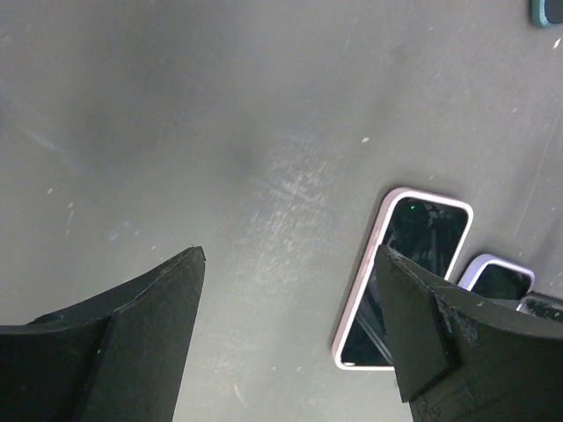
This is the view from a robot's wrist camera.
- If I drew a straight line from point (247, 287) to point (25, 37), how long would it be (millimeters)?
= 182
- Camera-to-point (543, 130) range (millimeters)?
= 266
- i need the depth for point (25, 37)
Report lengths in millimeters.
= 160
